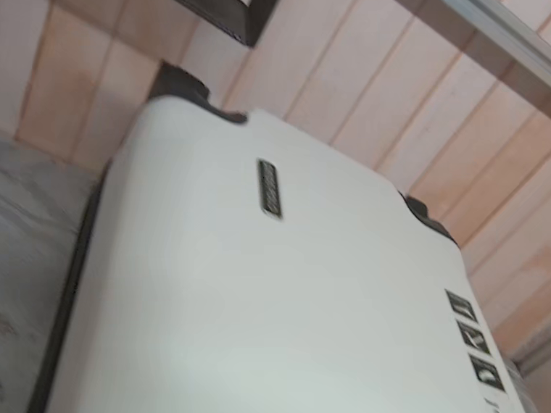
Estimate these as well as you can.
Q1. Depth reading at pixel (x=241, y=243) in meters? Tell me briefly.
A1. It's about 0.27 m away.

Q2. Depth reading at pixel (x=218, y=394) in meters? Tell me briefly.
A2. It's about 0.19 m away.

Q3. Depth reading at pixel (x=292, y=351) in meters? Tell me briefly.
A3. It's about 0.23 m away.

Q4. Depth reading at pixel (x=448, y=203) in meters? Tell me briefly.
A4. It's about 0.72 m away.

Q5. Depth reading at pixel (x=97, y=32) in meters? Tell me briefly.
A5. It's about 0.55 m away.

